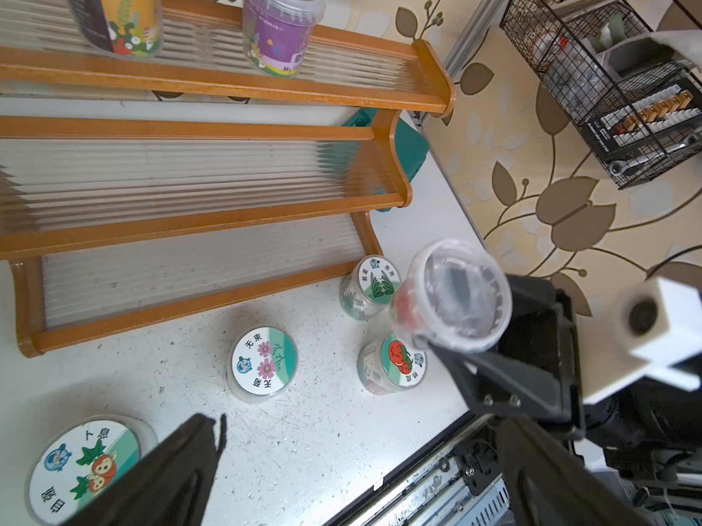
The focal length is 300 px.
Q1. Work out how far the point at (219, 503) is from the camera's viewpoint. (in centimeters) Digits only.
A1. 36.6

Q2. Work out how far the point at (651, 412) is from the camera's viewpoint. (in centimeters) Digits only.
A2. 21.8

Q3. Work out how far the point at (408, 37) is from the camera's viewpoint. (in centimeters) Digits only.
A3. 68.7

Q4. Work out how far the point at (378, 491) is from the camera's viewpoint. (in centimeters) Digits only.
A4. 43.7

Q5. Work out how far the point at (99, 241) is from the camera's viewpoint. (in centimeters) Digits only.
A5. 29.2

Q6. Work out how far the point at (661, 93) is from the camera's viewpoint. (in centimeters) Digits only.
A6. 42.8

